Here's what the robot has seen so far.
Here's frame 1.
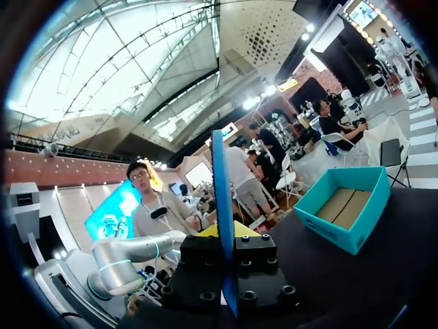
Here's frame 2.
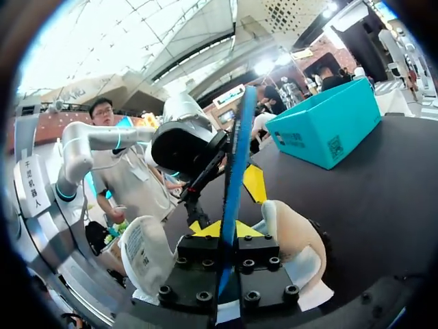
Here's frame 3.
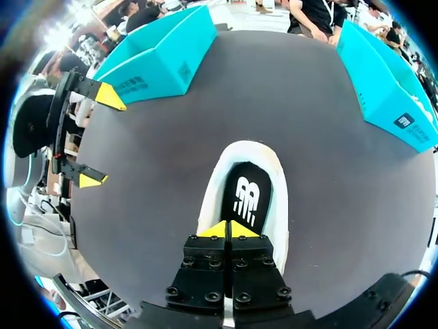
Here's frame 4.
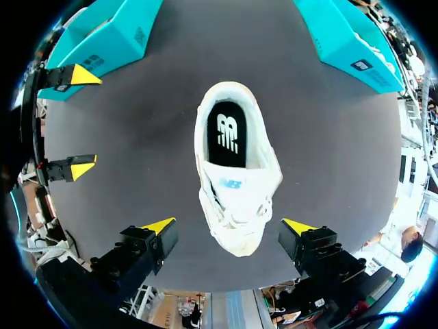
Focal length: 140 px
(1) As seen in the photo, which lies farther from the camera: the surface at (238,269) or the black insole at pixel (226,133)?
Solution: the surface at (238,269)
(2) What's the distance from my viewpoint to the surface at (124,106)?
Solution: 0.22 meters
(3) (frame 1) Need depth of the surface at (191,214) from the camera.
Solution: 1.15 meters
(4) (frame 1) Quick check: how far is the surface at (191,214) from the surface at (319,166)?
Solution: 2.81 meters
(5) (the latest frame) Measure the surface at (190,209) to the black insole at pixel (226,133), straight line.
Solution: 0.16 meters
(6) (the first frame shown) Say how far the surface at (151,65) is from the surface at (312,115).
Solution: 5.64 meters
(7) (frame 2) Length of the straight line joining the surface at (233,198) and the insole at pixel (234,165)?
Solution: 0.02 meters
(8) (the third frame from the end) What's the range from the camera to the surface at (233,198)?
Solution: 0.08 meters
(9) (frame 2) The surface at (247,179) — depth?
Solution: 0.15 meters
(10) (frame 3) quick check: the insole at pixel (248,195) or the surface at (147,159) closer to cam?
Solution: the insole at pixel (248,195)
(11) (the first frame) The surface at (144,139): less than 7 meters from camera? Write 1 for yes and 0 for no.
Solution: 1
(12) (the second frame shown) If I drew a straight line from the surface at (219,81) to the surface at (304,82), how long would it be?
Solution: 4.00 meters
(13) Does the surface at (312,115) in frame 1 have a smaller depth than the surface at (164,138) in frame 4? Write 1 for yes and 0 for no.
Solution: 0
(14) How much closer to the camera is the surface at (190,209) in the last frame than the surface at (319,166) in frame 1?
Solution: 2.45 meters
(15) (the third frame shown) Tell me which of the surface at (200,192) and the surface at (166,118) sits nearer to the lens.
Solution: the surface at (200,192)
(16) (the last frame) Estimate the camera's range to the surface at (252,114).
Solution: 0.17 meters
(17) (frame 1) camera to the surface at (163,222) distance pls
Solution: 0.96 meters
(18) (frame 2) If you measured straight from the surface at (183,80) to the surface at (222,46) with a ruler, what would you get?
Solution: 2.30 meters
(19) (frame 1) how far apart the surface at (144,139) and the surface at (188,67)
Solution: 3.40 meters
